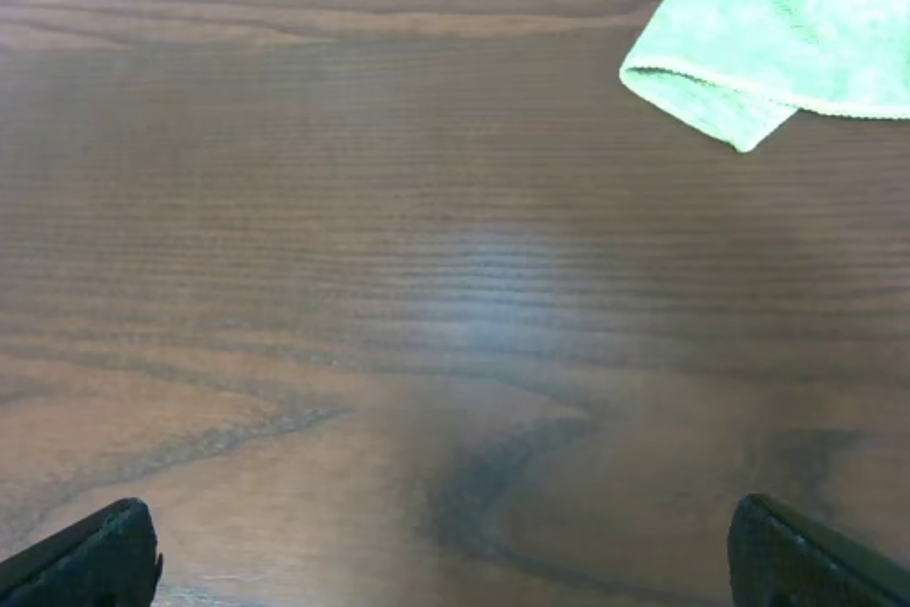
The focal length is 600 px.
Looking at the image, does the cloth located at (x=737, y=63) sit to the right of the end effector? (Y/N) Y
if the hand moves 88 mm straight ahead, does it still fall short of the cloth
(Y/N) Y
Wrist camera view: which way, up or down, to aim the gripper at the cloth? up
